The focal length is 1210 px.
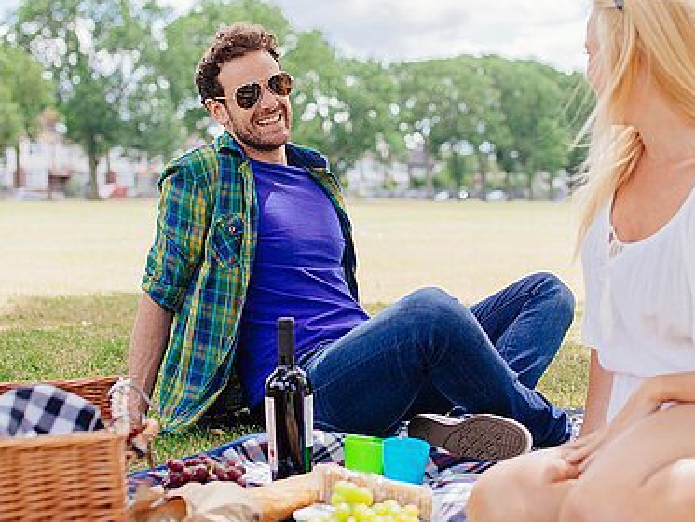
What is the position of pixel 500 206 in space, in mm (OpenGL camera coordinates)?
(8198, 2949, -64683)

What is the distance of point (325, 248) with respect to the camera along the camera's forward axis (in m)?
5.11

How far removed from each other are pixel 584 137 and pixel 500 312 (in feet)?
7.12

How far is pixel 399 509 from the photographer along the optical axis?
11.4 feet

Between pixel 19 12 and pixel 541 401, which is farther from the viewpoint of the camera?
pixel 19 12

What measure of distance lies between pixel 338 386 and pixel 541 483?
1.40 meters

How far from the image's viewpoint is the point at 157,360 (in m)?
5.08

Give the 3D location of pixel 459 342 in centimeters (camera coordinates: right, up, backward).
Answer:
(41, -29, -439)

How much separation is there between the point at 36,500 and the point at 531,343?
8.19ft

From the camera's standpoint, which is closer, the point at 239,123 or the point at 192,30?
the point at 239,123

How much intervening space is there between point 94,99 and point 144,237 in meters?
45.8

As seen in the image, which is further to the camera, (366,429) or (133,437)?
(366,429)

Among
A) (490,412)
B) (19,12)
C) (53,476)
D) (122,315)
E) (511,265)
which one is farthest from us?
(19,12)

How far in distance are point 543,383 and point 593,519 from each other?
12.6 feet

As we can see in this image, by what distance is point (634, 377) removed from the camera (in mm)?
3349

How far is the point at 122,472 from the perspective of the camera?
3.26 metres

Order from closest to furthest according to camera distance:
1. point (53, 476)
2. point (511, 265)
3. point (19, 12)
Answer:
1. point (53, 476)
2. point (511, 265)
3. point (19, 12)

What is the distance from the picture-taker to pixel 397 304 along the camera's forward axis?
4.37m

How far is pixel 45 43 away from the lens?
2857 inches

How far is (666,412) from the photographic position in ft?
10.2

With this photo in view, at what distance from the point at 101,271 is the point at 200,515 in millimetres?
13007

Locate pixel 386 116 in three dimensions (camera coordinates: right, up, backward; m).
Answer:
(2.53, 9.33, -78.12)

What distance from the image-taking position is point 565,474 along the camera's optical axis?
10.7 feet
